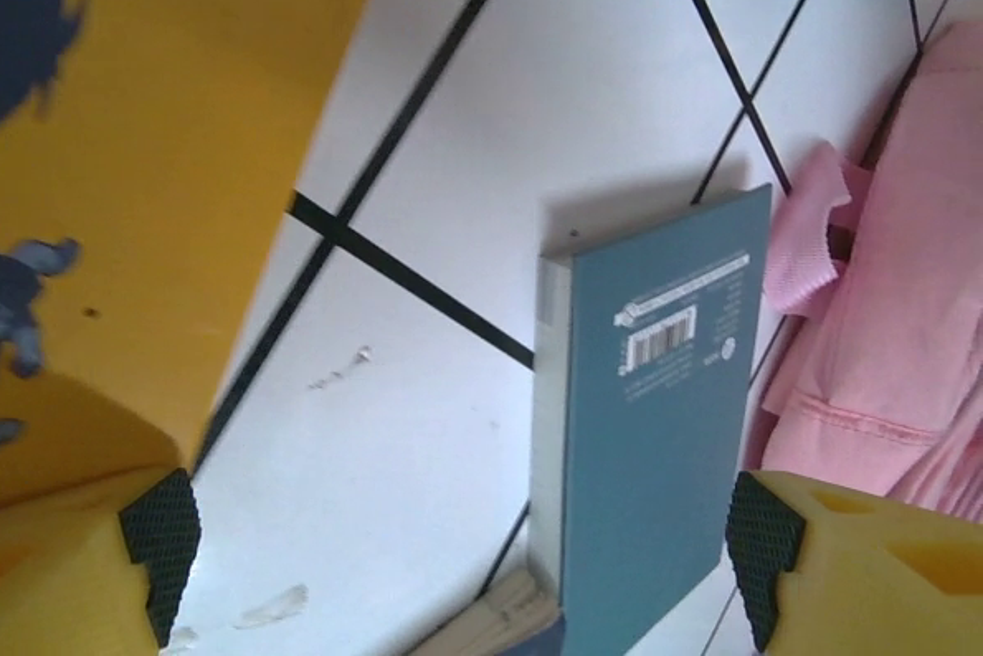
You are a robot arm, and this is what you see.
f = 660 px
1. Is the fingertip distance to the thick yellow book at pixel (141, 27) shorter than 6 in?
yep
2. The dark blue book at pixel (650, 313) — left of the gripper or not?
nope
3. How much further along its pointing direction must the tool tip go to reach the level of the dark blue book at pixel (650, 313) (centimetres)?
7.4 cm
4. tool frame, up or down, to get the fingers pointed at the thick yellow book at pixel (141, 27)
up
